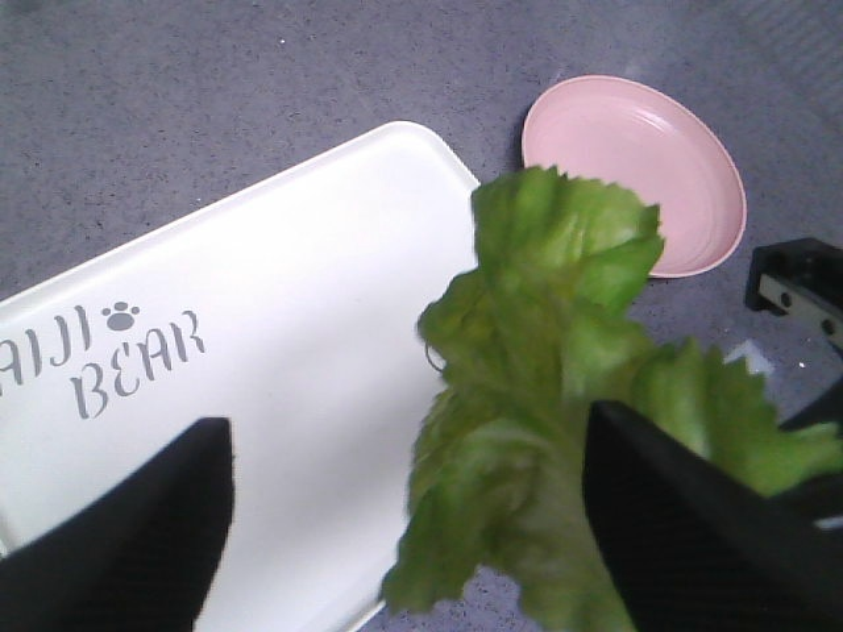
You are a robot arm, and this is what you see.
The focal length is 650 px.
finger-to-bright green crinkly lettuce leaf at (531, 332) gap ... 1.5 in
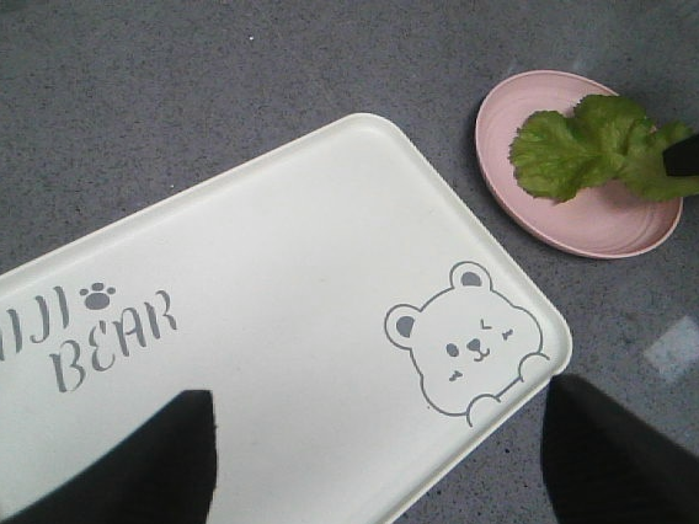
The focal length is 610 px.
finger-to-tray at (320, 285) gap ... 12.8 in
